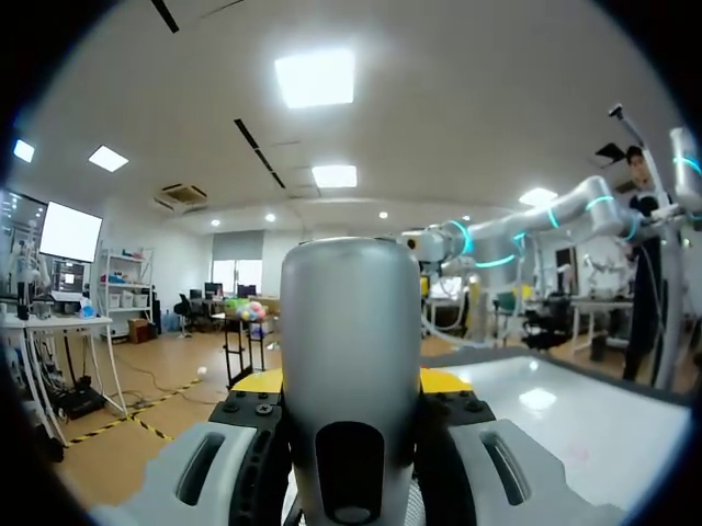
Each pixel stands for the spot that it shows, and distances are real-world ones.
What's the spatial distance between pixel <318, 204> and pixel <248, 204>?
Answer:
Best guess: 4.3ft.
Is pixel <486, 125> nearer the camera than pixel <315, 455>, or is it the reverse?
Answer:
It's pixel <315, 455>.
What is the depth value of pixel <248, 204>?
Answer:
Somewhere near 12.6ft.
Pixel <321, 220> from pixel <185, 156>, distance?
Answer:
The distance is about 10.2ft.
